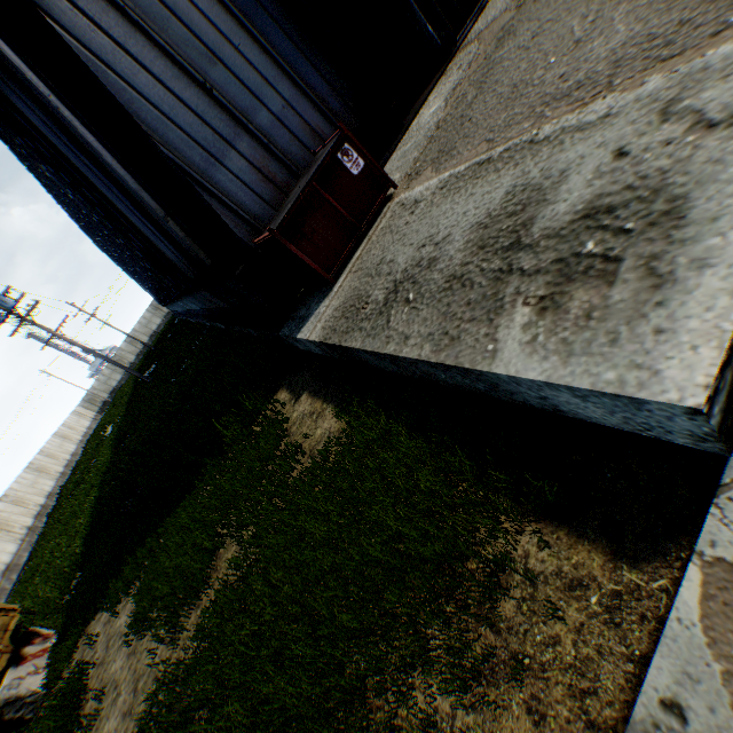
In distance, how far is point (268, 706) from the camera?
2994 millimetres

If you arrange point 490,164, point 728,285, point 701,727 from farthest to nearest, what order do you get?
point 490,164, point 728,285, point 701,727

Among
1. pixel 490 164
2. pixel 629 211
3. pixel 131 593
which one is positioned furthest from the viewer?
pixel 131 593

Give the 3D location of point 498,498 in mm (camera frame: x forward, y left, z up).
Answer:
(2594, -936, -936)

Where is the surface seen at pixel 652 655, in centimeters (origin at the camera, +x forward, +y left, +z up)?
(170, -132, -134)

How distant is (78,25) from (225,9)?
2.14 m

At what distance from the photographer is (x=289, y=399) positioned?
6.44 m

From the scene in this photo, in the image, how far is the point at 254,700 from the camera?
9.92ft

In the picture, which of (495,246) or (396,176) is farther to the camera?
(396,176)

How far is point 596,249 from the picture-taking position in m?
2.29

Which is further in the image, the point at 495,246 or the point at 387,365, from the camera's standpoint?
the point at 387,365

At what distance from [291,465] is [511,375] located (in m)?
3.54

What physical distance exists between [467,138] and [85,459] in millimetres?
40713

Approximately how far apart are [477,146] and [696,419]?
13.4 ft

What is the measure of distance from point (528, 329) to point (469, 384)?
2.43ft

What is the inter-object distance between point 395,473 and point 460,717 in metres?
1.67

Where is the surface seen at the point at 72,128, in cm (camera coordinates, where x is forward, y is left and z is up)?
(563, 451, 365)

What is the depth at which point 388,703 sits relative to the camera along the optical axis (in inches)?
89.3

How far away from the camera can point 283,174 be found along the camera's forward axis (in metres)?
6.62

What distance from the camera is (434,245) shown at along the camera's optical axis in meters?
3.91

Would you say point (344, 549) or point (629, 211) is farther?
point (344, 549)

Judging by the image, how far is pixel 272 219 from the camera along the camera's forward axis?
241 inches

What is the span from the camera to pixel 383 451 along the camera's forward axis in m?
3.74
